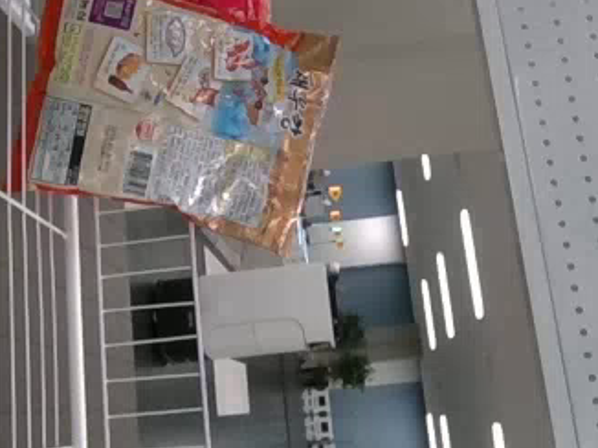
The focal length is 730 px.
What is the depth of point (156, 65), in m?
0.50
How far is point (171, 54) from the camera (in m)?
0.51
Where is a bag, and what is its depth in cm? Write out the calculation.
Pixel: (186, 109)
Edges: (37, 76), (312, 141)
Apparent size = √((312 − 37)² + (141 − 76)²) = 283 px
Actual size ≈ 20.3 cm
Depth = focal length × actual size ÷ apparent size = 730 × 20.3 ÷ 283 = 52.4 cm
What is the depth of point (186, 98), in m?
0.51
